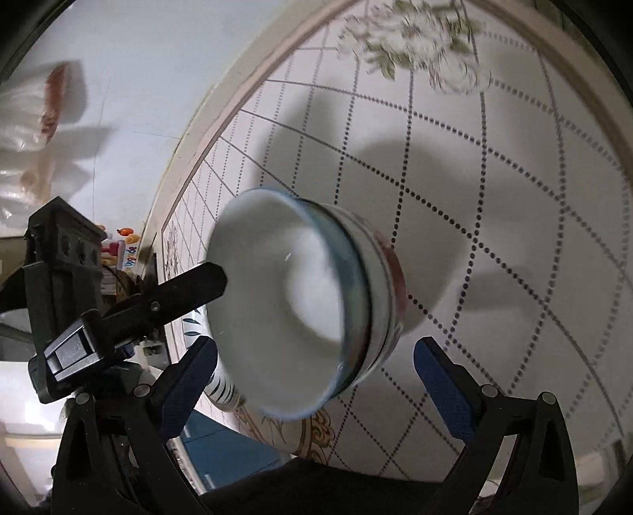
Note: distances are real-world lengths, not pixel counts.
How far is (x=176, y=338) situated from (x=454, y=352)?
0.598 meters

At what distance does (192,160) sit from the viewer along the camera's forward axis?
1.415 feet

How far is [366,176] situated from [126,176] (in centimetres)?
55.0

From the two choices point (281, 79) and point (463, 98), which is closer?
point (463, 98)

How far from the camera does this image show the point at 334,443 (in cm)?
19.5

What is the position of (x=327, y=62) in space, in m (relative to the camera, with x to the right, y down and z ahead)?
(0.015, -0.218, 0.190)

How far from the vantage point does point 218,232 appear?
0.130 metres

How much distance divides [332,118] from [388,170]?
8.2 centimetres

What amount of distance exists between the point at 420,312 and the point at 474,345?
1.69 inches

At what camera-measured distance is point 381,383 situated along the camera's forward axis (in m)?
0.164

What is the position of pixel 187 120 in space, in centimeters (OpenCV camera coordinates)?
(-23.7, -27.9, 35.1)

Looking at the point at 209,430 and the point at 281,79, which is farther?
the point at 209,430

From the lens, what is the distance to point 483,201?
0.378 feet

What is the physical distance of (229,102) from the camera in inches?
12.97

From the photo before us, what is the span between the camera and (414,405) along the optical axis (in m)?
0.145

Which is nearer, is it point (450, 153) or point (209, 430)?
point (450, 153)

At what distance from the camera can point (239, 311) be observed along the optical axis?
0.483 ft
